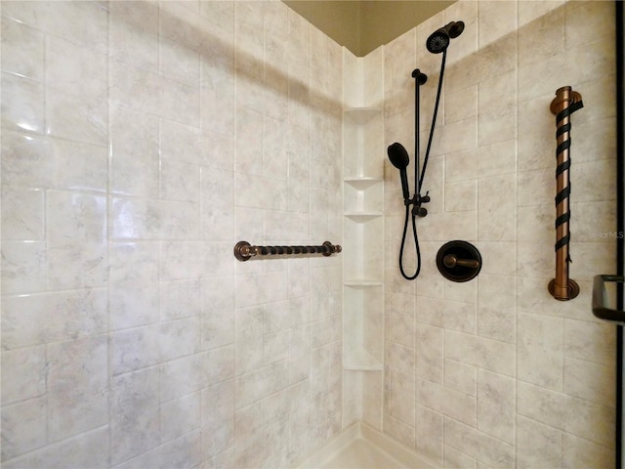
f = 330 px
Query: For the built-in corner shelf at 362,238 and the shower hose at 419,180, which is farther from the camera?
[A] the built-in corner shelf
[B] the shower hose
Result: [A] the built-in corner shelf
Query: Can you tell how far the handheld shower head at 400,164 is from the camera?
[A] 2.84 m
[B] 6.03 m
[C] 1.33 m
[D] 0.63 m
Result: [C] 1.33 m
Query: I'm trying to figure out if the spot at 234,95 or the bronze grab bar at 563,191 is closer to the camera. Which?
[A] the spot at 234,95
[B] the bronze grab bar at 563,191
Result: [B] the bronze grab bar at 563,191
Query: Which one's nearer, the spot at 382,325 or the spot at 117,271?
[A] the spot at 117,271
[B] the spot at 382,325
Result: [A] the spot at 117,271
Query: What distance separates the spot at 406,275 from the camera?
[A] 5.04 m
[B] 1.41 m
[C] 2.67 m
Result: [B] 1.41 m
Query: How much distance lies between the shower hose at 419,180 and the handheld shower head at 400,164, point to point?
[A] 0.04 m
[B] 0.06 m
[C] 0.02 m
[D] 0.10 m
Result: [D] 0.10 m
Query: Measure the spot at 117,271 to the bronze grab bar at 563,191, straight line.
[A] 2.15 m
[B] 1.30 m
Result: [B] 1.30 m
